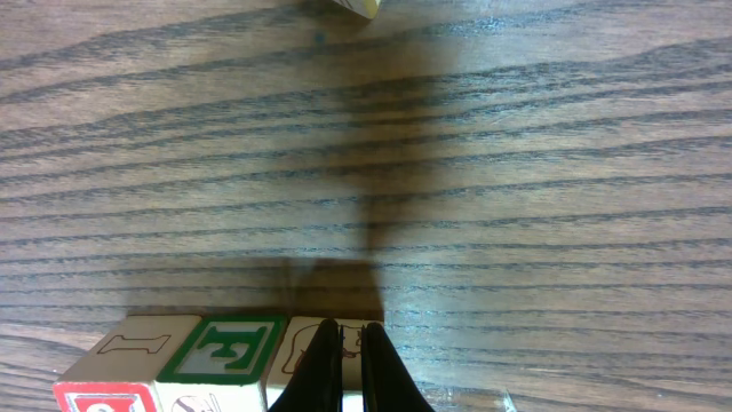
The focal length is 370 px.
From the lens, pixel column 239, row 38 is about 9.7 cm away.
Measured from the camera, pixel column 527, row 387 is 12.7 cm away.
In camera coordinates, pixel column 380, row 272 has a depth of 11.6 cm.
